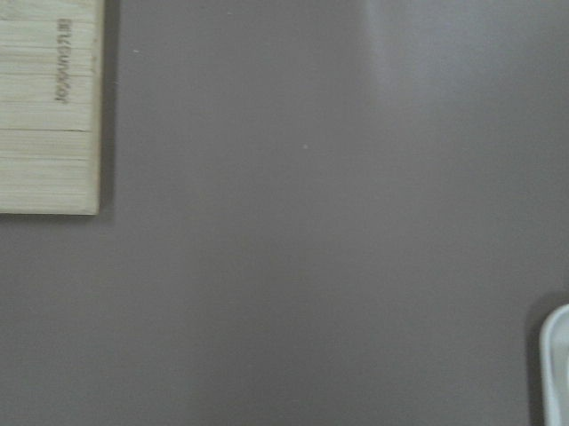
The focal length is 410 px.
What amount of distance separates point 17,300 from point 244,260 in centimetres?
18.3

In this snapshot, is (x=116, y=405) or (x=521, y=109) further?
(x=521, y=109)

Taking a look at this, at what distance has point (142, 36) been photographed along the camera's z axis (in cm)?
35.2

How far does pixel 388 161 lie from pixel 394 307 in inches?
4.81

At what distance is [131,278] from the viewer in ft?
1.088

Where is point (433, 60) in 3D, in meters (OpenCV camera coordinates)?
(0.130, -0.136, 0.362)

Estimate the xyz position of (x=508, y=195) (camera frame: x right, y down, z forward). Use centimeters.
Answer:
(19.1, -1.7, 35.3)

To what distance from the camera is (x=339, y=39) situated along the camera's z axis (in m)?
0.360

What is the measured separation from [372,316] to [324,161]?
13.3 centimetres

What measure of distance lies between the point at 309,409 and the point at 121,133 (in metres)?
0.272

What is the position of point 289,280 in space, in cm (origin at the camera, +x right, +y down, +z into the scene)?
(0.4, 5.3, 33.7)

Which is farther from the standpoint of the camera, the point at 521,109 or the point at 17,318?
the point at 521,109

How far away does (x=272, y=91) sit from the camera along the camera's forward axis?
0.352 metres

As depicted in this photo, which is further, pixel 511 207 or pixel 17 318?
pixel 511 207

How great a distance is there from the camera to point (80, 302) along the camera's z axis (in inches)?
12.93

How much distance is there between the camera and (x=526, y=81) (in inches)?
14.35

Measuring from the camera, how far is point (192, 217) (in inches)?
13.32

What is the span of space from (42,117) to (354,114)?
25.5cm

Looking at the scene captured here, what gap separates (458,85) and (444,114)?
0.095 feet

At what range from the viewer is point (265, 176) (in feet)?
1.130

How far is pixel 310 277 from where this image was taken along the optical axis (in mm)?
338
